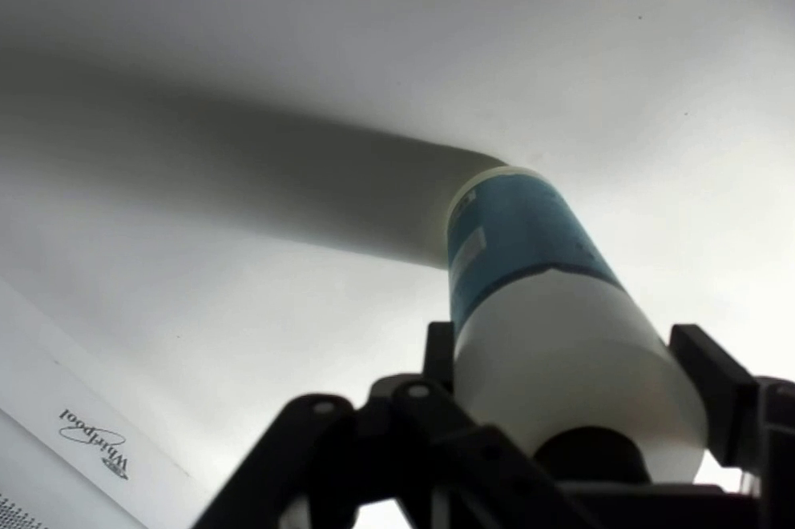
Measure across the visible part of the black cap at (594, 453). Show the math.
Actual size ~ 2.2 cm
Endpoints: (536, 451), (640, 456)
Size in pixels = sqrt((640 - 536)**2 + (456 - 451)**2) = 104 px
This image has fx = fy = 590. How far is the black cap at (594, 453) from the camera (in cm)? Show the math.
Distance = focal length * actual size / size in pixels = 590 * 2.2 / 104 = 12.5 cm
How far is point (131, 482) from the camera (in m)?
0.27
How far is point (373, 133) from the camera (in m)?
0.28
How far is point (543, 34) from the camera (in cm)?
26.8
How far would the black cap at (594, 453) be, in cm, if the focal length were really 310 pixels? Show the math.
Distance = focal length * actual size / size in pixels = 310 * 2.2 / 104 = 6.6 cm
